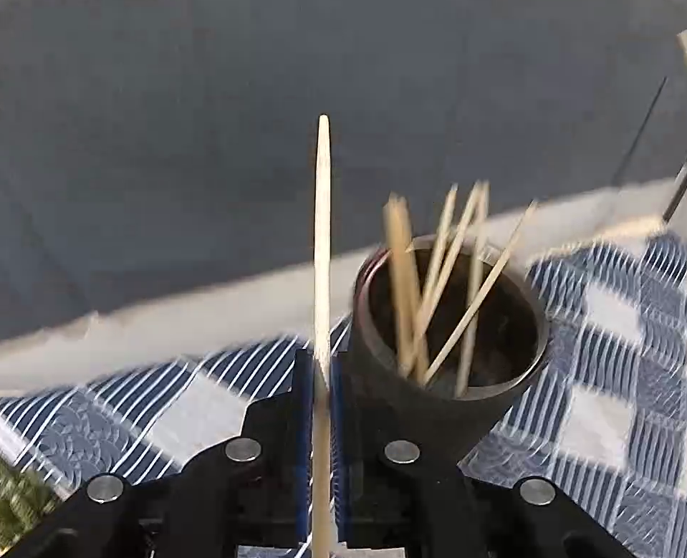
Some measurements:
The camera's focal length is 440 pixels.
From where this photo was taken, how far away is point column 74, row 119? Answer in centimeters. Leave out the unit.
23.2
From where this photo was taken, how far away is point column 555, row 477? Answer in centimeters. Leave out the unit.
30.8
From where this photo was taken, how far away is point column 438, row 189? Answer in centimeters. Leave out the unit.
41.9
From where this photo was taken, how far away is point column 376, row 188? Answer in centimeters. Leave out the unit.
38.5
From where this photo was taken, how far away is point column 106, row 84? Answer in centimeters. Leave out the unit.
22.5
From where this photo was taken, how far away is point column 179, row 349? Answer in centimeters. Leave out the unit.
43.1
